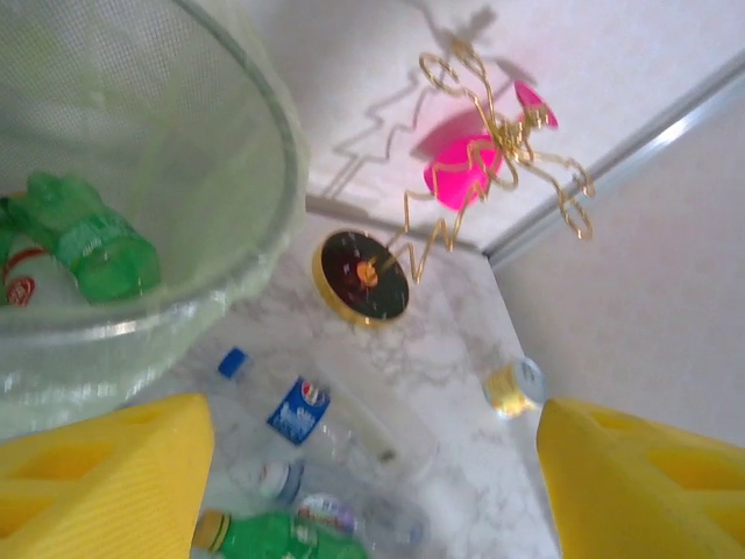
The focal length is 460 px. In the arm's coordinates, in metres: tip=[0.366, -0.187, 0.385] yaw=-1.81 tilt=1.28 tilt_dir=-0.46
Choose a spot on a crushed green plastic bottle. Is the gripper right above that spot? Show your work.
Crushed green plastic bottle: pixel (87, 239)
Where the gripper would land: below the image
Offset right in the image ≈ -0.089 m
Offset up in the image ≈ 0.192 m
Image right, in the arm's axes = (cos(yaw), sin(yaw)) = (cos(-1.81), sin(-1.81)) = (-0.237, -0.972)
Image up, in the arm's axes = (-sin(yaw), cos(yaw)) = (0.972, -0.237)
Move = offset right × image right + offset up × image up = -0.089 × (-0.237, -0.972) + 0.192 × (0.972, -0.237) = (0.208, 0.041) m
Target = tip + move = (0.366, -0.187) + (0.208, 0.041) = (0.574, -0.146) m
Distance to move = √(0.208² + 0.041²) = 0.212 m
Lined up (within 0.02 m)? 0.212 ≥ 0.02, so no
